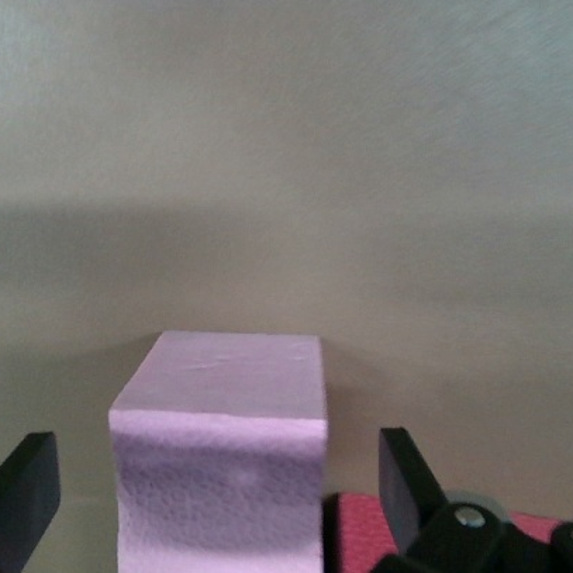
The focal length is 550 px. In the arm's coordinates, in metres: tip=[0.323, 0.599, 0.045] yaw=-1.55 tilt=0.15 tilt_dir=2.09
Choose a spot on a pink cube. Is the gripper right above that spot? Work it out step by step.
Pink cube: at (218, 455)
Where the gripper would land: (221, 437)
Gap right in the picture ~ 0.003 m
Gap up in the picture ~ 0.003 m
Picture right, in the arm's axes = (cos(yaw), sin(yaw)) = (cos(-1.55), sin(-1.55)) = (0.021, -1.000)
Picture up, in the arm's axes = (-sin(yaw), cos(yaw)) = (1.000, 0.021)
Move = gap right * picture right + gap up * picture up = 0.003 * (0.021, -1.000) + 0.003 * (1.000, 0.021) = (0.003, -0.003) m
Target = tip + move = (0.323, 0.599) + (0.003, -0.003) = (0.326, 0.596) m
Length of the move = sqrt(0.003**2 + (-0.003)**2) = 0.004 m
Lined up (within 0.02 m)? 0.004 < 0.02, so yes
